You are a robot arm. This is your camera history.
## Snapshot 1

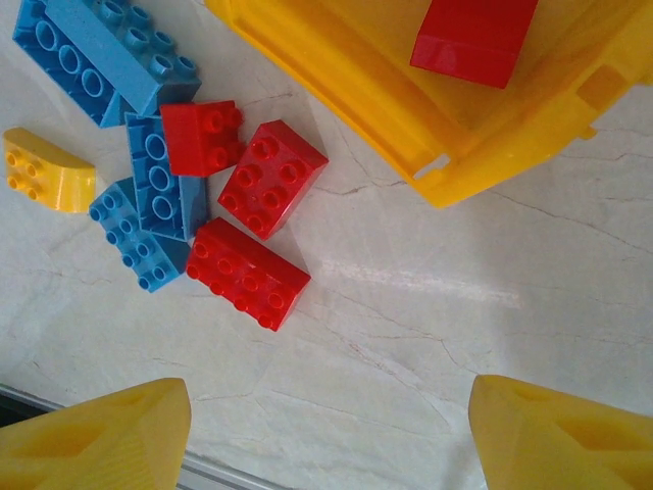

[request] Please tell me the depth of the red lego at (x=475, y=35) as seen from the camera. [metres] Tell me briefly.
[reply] Estimated at 0.126 m.
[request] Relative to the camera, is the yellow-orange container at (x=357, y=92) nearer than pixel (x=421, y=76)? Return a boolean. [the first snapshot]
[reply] True
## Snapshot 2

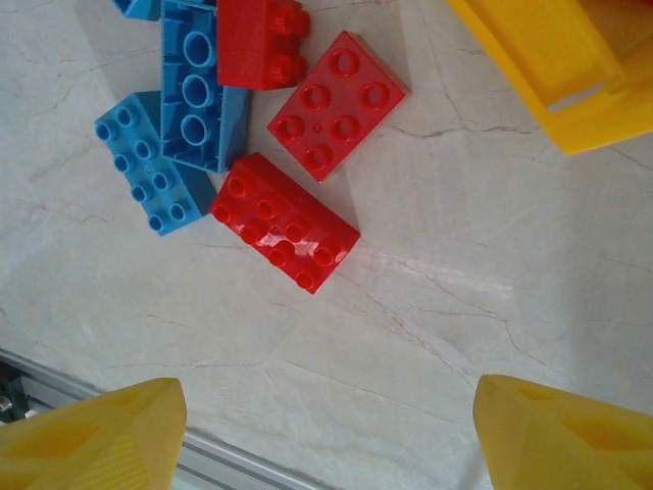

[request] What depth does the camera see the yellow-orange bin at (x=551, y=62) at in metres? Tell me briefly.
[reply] That's 0.107 m.
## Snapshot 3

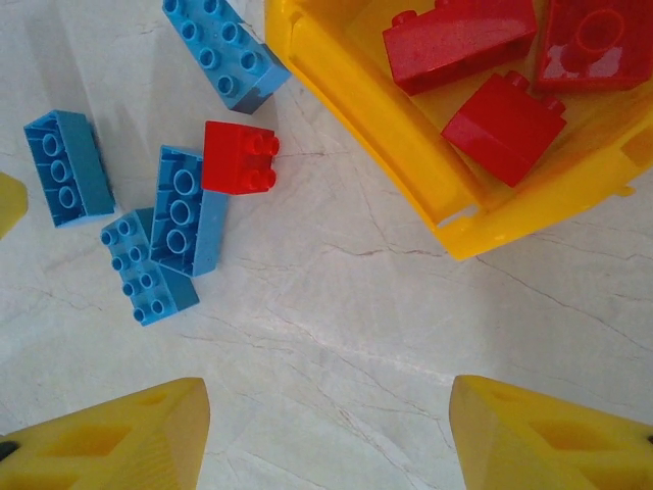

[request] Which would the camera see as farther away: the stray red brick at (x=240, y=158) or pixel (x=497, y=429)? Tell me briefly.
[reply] Looks like the stray red brick at (x=240, y=158).
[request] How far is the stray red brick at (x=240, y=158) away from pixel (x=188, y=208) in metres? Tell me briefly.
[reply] approx 0.044 m
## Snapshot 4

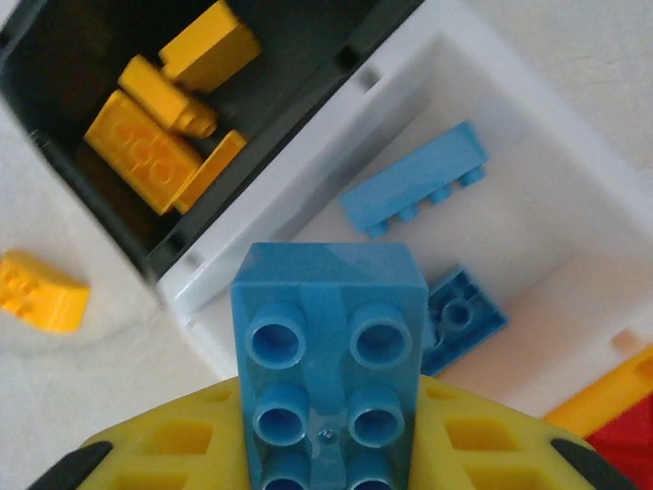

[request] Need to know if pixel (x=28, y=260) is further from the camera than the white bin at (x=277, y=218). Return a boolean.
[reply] True
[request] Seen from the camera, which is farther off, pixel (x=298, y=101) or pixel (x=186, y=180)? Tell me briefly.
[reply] Pixel (x=186, y=180) is further.
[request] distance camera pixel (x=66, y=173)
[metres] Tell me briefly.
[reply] Around 0.203 m.
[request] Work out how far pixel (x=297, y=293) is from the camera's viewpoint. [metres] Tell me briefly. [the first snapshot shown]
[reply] Approximately 0.207 m.
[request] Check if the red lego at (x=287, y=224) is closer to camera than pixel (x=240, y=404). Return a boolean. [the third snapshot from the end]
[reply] True
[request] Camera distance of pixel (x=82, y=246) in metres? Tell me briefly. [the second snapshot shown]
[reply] It's about 0.259 m away.
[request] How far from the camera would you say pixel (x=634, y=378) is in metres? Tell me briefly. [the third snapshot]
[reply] 0.163 m.
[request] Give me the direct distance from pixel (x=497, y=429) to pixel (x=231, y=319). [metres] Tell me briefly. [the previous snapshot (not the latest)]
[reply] Approximately 0.186 m.
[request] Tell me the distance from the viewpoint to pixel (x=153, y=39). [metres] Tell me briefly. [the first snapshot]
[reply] 0.186 m from the camera.
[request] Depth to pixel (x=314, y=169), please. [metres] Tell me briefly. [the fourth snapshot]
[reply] The depth is 0.141 m.
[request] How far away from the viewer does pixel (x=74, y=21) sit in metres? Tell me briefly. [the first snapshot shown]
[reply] Roughly 0.176 m from the viewpoint.
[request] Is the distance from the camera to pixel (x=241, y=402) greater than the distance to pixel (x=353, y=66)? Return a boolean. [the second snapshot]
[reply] True
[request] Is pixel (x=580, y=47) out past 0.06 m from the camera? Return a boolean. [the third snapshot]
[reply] True
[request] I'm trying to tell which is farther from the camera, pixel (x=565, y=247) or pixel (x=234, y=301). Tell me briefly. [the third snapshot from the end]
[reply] That would be pixel (x=234, y=301).
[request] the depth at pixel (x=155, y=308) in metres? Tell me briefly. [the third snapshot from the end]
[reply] Depth: 0.257 m.
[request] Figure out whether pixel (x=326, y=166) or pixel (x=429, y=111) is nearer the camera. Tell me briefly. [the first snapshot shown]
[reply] Looks like pixel (x=429, y=111).
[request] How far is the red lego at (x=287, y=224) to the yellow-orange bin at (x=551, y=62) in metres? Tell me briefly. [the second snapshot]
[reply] I'd say 0.108 m.
